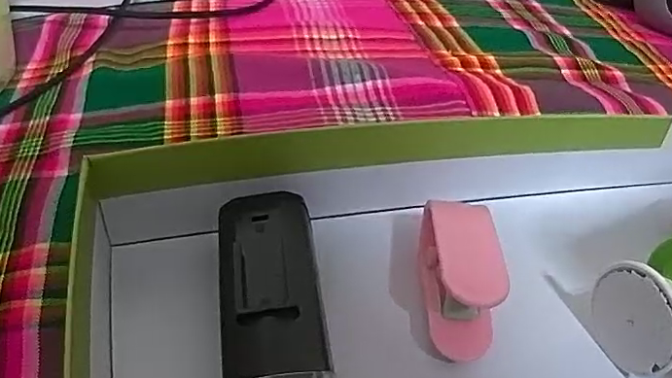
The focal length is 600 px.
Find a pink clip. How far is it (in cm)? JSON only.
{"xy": [464, 279], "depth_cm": 14.8}
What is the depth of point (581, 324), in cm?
17.3
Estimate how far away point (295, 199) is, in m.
0.166
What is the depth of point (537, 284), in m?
0.181
